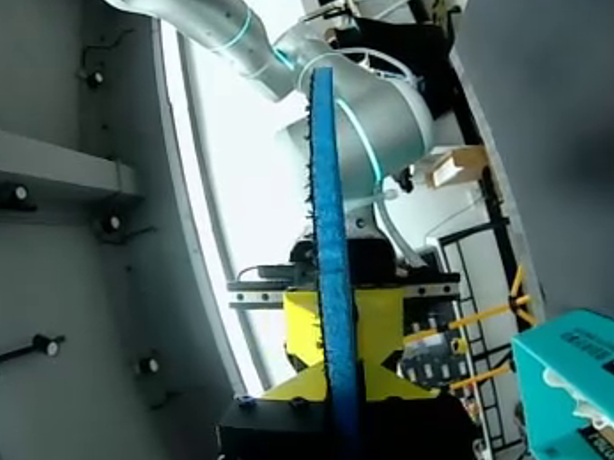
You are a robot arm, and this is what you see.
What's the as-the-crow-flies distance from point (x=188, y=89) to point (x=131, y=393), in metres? 2.84 m
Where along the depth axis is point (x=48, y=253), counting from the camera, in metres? 2.28 m
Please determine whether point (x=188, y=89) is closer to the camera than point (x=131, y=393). no
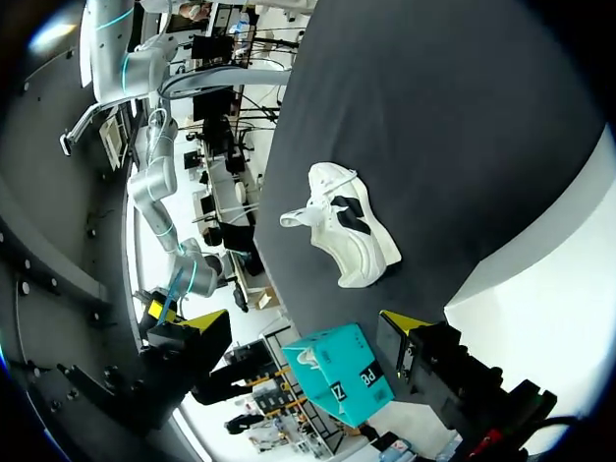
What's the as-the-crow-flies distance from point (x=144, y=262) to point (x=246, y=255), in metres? 2.08 m
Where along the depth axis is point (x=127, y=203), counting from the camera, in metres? 2.89 m
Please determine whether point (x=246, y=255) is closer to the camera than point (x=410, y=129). no
